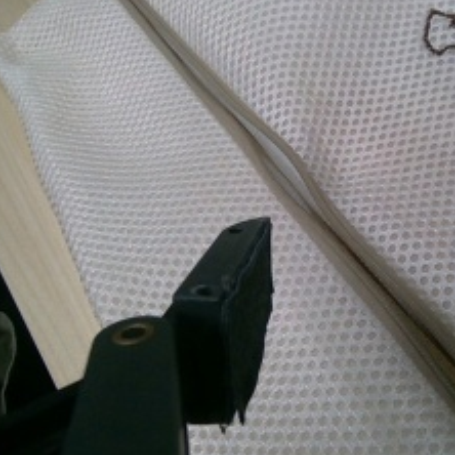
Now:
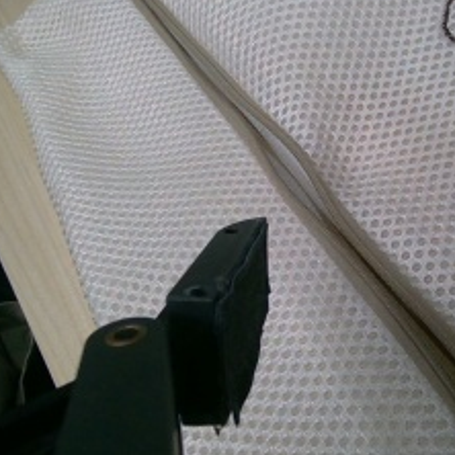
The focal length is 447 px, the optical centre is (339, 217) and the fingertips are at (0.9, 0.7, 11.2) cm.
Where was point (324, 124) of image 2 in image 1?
[314, 128]
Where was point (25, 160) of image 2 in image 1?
[20, 163]
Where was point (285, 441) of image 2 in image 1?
[290, 437]
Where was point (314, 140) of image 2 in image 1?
[305, 143]
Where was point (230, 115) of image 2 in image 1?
[224, 120]
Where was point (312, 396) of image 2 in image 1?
[315, 393]
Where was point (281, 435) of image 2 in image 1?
[286, 431]
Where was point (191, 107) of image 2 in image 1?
[186, 112]
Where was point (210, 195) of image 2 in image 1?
[206, 195]
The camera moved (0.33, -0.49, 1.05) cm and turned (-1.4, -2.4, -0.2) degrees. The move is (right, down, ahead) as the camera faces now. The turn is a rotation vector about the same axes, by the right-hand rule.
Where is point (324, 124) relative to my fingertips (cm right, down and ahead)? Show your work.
In image 1: (314, 128)
Lens distortion: small
Without the rotation = (314, 128) rotated by (1.4, 2.4, 0.2) degrees = (333, 117)
Shift in x = 333 - 324 = 9 px, too small to triangulate
Estimated depth ≈ 16.0 cm
Right of the camera = (x - centre x) × depth / focal length = (324 - 339) × 16.0 / 447 = -0.5 cm
Down from the camera = (y - centre y) × depth / focal length = (124 - 217) × 16.0 / 447 = -3.3 cm
From the fingertips = (right, down, depth) - fingertips = (-0.5, -3.3, 16.0) - (0.9, 0.7, 11.2) = (-1.4, -4.0, 4.8) cm
Would the fingertips close on that exact spot? no
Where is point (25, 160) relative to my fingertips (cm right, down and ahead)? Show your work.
In image 1: (20, 163)
Lens distortion: small
Without the rotation = (20, 163) rotated by (1.4, 2.4, 0.2) degrees = (47, 153)
Shift in x = 47 - 25 = 22 px
Pixels from centre = 47 - 339 = -292 px
Depth = (focal length × move right - pixels from centre × move ahead) / shift = (447 × 0.33 - (-292) × 1.05) / 22 = (147.51 - (-306.6)) / 22 = 454.11 / 22 = 20.6 cm
Right of the camera ≈ -14.6 cm
Down from the camera ≈ -2.6 cm
From the fingertips = (right, down, depth) - fingertips = (-14.6, -2.6, 20.6) - (0.9, 0.7, 11.2) = (-15.5, -3.3, 9.4) cm
Would the fingertips close on that exact spot? no
